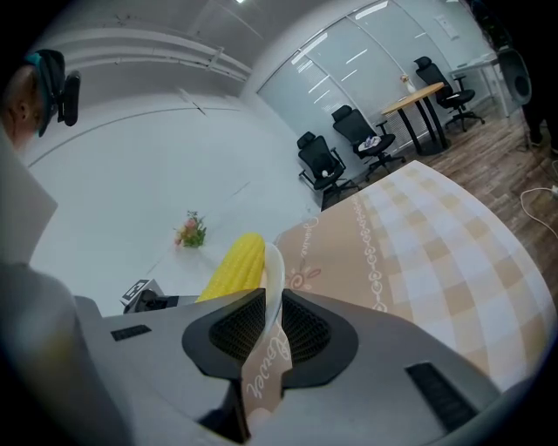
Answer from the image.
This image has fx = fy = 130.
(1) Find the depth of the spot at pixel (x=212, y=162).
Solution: 95.5 cm
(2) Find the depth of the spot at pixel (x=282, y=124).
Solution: 201.6 cm
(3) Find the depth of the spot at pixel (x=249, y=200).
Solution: 106.8 cm
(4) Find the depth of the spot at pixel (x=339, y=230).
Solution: 29.8 cm
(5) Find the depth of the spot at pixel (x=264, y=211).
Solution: 113.6 cm
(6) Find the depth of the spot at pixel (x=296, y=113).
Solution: 184.8 cm
